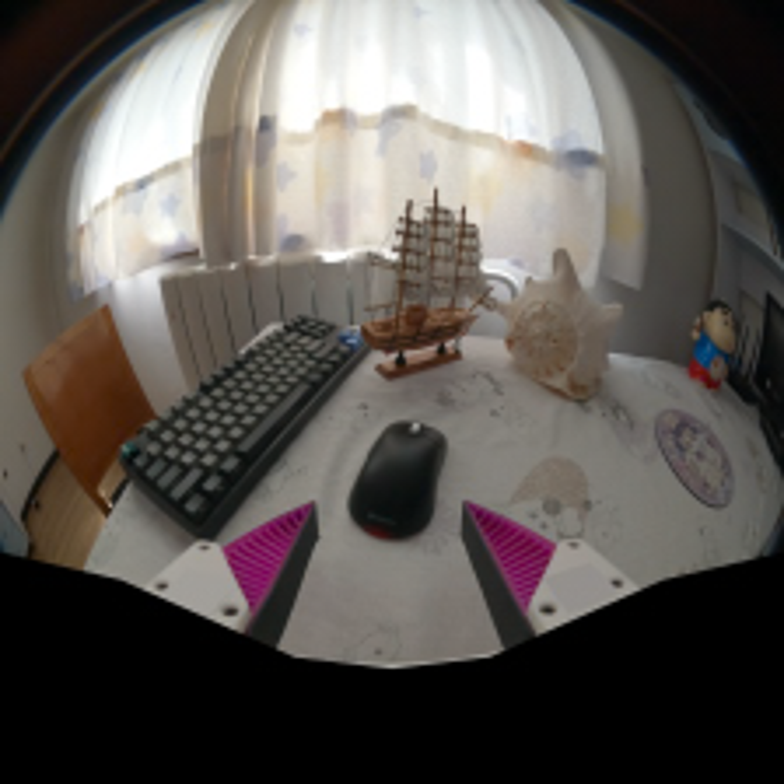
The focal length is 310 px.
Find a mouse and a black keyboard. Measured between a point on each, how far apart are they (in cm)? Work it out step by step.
Mouse: at (393, 495), depth ~ 22.3 cm
Black keyboard: at (201, 460), depth ~ 21.7 cm
Difference in the image plane ~ 16.3 cm
Depth difference = 22.3 - 21.7 = 0.6 cm
Distance = sqrt(difference in the image plane**2 + depth difference**2) = sqrt(16.3**2 + 0.6**2) = 16.3 cm
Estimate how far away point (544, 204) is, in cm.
49.9
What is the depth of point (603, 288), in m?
0.655
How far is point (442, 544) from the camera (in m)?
0.209
